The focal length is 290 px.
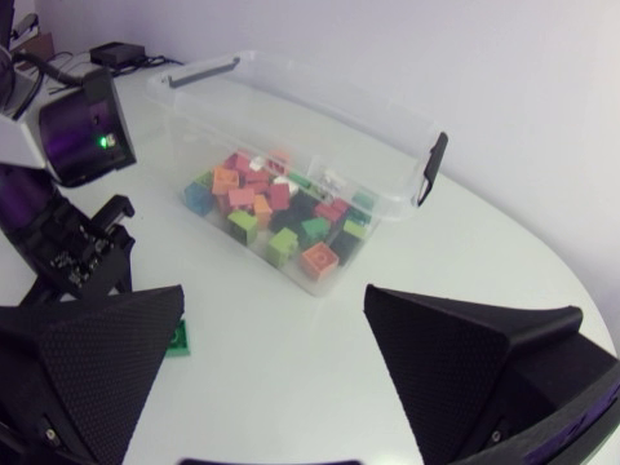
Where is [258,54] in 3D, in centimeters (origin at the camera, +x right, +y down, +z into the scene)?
(-6.4, -24.2, 34.4)

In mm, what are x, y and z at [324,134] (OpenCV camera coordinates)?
(21, -126, 366)

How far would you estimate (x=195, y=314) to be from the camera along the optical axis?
0.281m

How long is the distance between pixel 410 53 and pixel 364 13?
120 mm

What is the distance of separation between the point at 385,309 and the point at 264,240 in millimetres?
235

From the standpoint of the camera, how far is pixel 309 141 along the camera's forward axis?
1.259 ft

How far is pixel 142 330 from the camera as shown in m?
0.068

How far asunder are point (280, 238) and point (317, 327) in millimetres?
103

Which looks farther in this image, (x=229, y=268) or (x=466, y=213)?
(x=466, y=213)

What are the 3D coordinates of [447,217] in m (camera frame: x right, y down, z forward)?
(0.243, -0.023, 0.478)

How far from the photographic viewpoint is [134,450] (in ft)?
0.567

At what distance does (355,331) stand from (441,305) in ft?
0.841

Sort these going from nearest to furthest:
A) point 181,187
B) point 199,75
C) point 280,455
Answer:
point 280,455, point 199,75, point 181,187

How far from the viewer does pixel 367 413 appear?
0.811 ft

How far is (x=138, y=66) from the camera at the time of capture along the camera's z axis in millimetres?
689

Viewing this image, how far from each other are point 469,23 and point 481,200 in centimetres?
35.4

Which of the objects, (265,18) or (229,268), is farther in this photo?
(265,18)

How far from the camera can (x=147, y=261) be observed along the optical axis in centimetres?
30.6

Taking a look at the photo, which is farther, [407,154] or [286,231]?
[407,154]

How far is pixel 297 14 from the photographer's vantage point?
51.2cm

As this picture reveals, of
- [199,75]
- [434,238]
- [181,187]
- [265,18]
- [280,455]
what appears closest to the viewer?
[280,455]

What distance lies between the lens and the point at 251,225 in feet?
1.019

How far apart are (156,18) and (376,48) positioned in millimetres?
730
